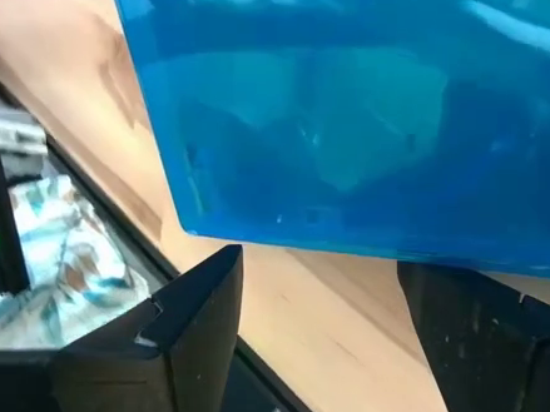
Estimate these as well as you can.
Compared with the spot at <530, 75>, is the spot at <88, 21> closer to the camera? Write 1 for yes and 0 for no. 0
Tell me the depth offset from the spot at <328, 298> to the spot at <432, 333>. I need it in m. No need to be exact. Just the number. -0.03
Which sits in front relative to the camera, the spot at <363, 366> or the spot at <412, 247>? spot at <412, 247>
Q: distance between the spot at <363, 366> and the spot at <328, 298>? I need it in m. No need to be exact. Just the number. 0.02
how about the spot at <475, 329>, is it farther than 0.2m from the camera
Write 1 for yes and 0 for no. 0
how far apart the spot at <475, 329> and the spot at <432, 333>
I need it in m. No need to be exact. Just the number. 0.02
